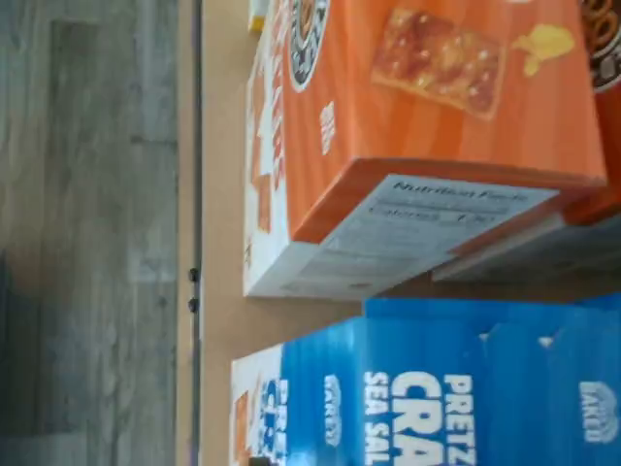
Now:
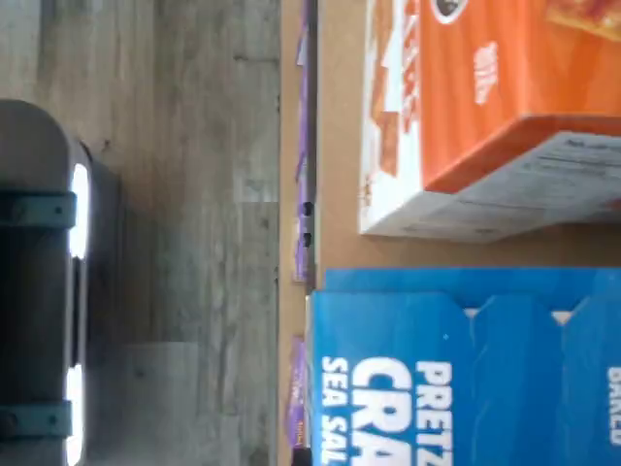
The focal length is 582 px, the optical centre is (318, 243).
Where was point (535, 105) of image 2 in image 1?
[362, 149]
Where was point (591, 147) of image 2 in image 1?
[419, 190]
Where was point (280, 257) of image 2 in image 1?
[178, 338]
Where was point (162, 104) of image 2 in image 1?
[53, 184]
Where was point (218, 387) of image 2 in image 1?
out of view
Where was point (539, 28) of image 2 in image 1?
[363, 87]
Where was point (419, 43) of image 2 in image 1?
[283, 110]
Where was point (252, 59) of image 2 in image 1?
[150, 142]
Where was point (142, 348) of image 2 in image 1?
[22, 444]
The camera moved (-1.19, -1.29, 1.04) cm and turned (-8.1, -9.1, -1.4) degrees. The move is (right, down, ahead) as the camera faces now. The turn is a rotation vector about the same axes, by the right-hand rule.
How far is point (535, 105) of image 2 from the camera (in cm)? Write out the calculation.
Same point in image 1: (362, 149)
Lens distortion: small
Without the rotation = (362, 149) rotated by (8.1, 9.1, 1.4) degrees = (464, 61)
Shift in x = 464 - 535 = -71 px
Pixels from centre = 464 - 318 = 146 px
Depth = (focal length * move right - pixels from centre * move ahead) / shift = (582 * (-1.19) - 146 * 1.04) / (-71) = (-692.58 - 151.84) / (-71) = -844.42 / (-71) = 11.9 cm
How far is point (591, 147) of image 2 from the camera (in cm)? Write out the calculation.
Same point in image 1: (419, 190)
Lens distortion: small
Without the rotation = (419, 190) rotated by (8.1, 9.1, 1.4) degrees = (524, 105)
Shift in x = 524 - 591 = -67 px
Pixels from centre = 524 - 318 = 206 px
Depth = (focal length * move right - pixels from centre * move ahead) / shift = (582 * (-1.19) - 206 * 1.04) / (-67) = (-692.58 - 214.24) / (-67) = -906.82 / (-67) = 13.5 cm
